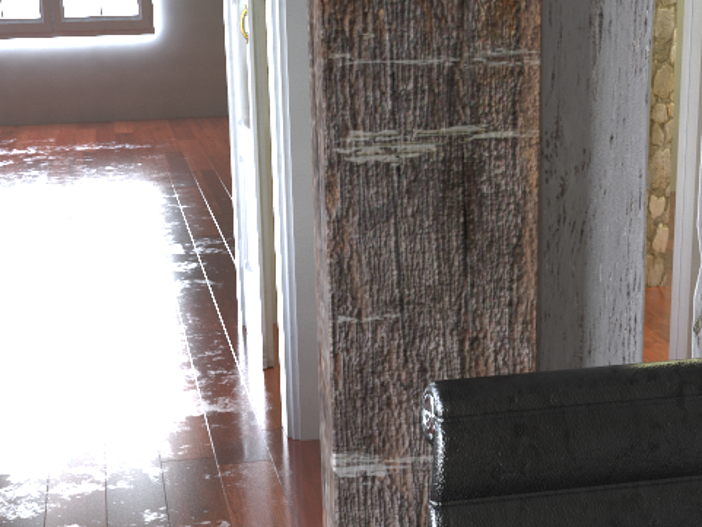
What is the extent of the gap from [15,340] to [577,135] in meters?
3.69

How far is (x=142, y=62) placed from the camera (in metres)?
10.6

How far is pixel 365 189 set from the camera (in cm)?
104

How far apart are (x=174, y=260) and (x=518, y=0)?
4.72 metres

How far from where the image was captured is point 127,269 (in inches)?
217

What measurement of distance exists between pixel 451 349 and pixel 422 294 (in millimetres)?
56

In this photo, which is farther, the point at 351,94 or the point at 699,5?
the point at 699,5

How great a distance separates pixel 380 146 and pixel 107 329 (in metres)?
3.72

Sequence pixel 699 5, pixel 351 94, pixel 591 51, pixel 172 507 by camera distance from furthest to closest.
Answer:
pixel 699 5 > pixel 172 507 > pixel 591 51 > pixel 351 94

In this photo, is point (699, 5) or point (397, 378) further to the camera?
point (699, 5)

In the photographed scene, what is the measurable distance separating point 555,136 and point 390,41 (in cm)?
18

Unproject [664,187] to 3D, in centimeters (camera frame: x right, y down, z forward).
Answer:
(120, -29, 494)

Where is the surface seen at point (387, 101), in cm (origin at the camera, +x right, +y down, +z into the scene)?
(3, -13, 102)

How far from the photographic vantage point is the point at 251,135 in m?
3.98

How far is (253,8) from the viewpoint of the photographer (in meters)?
3.88

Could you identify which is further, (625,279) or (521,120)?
(625,279)

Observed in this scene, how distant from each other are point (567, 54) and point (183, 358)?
3.30 m

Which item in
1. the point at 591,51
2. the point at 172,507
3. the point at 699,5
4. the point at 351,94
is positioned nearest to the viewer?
the point at 351,94

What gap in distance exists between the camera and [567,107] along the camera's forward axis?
1.10m

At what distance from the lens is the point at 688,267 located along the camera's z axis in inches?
147

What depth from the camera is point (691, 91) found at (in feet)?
12.0

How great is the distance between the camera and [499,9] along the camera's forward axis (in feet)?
3.36

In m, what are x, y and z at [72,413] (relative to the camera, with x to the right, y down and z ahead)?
(-0.81, 0.44, 3.77)
